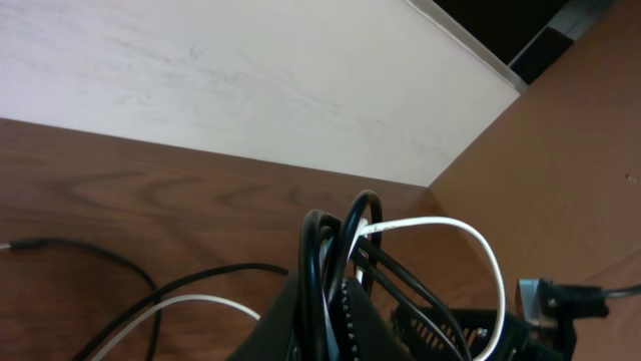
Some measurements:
Comparing the point at (448, 242) and the point at (377, 138), the more distant object is the point at (448, 242).
The picture puts the point at (424, 277) at a depth of 662 millimetres.
Seen from the camera, the point at (86, 139) lies at a depth of 428 millimetres.
The camera sees the point at (314, 202) at a depth of 628 millimetres.
The camera is separated from the point at (319, 45) by 490 millimetres.
The estimated depth of the point at (71, 321) from the camera is 290 millimetres.
